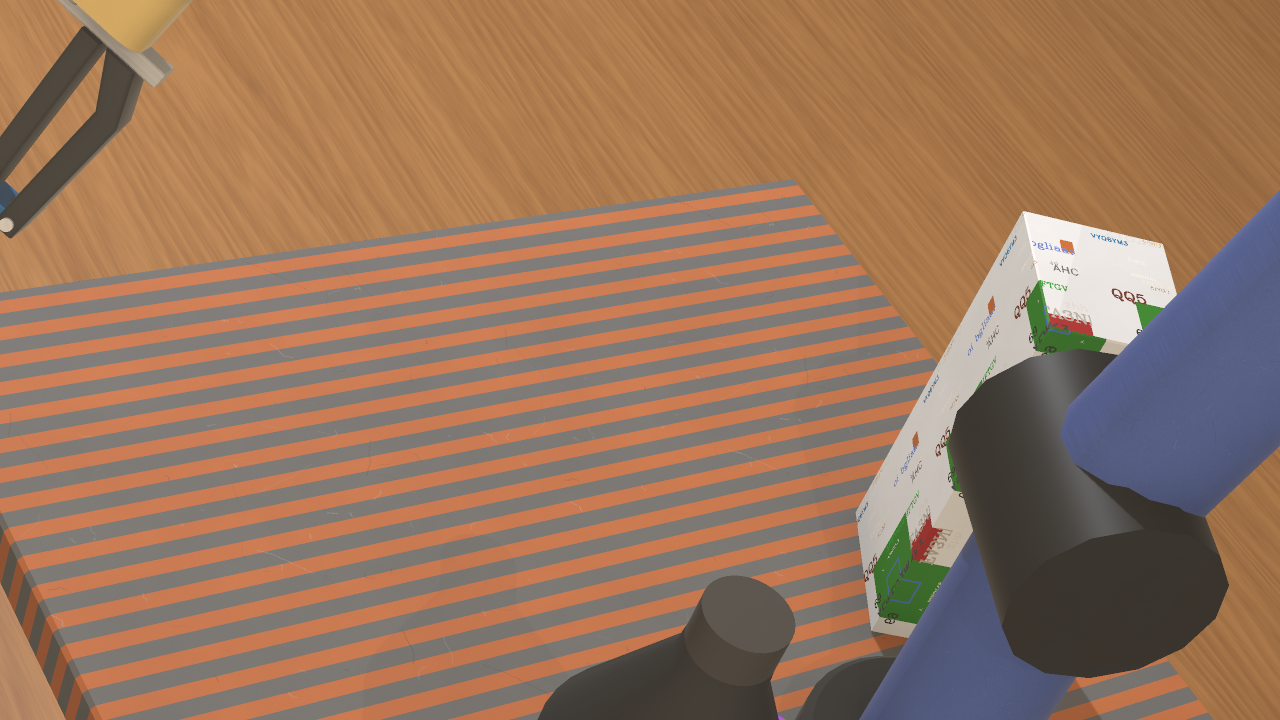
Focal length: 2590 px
[request] Tell me how far into the scene point (1203,596) sits, measured from the camera. Give it in cm.
[reply] The depth is 101.1cm.
[request] How far off is point (992,665) from whoever took this picture in cm?
[reply] The camera is 105.8cm from point (992,665).
[request] Give an estimate of the distance between point (1203,596) and point (990,682). Give it in cm.
[reply] That's roughly 10.1cm.
[request] What distance is point (1016,551) from the camera at in cm?
[reply] I'd estimate 99.8cm.
